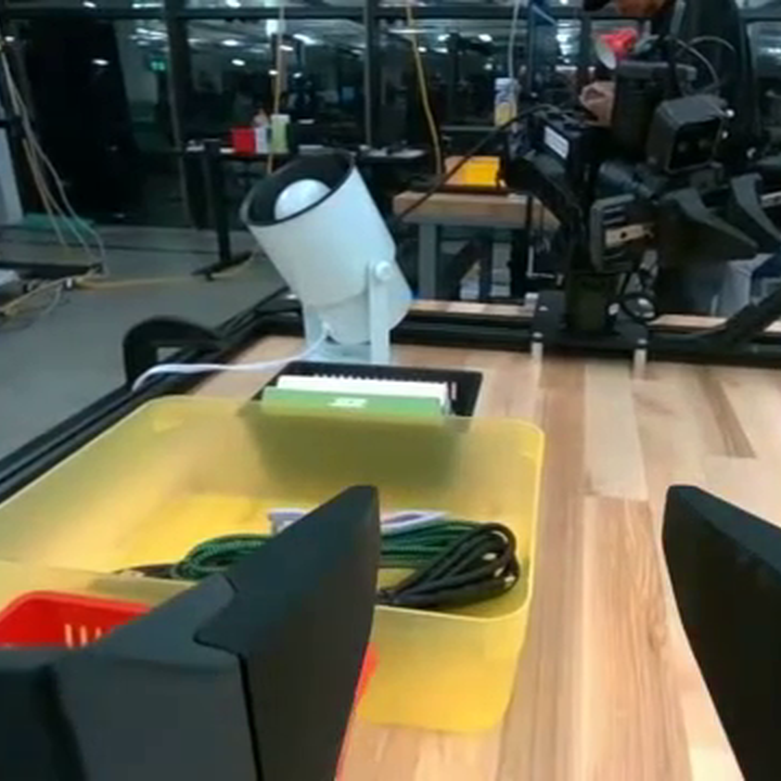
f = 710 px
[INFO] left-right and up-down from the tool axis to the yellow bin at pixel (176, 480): 20.1 centimetres left, 15.5 centimetres down
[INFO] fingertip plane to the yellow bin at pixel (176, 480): 32.1 centimetres
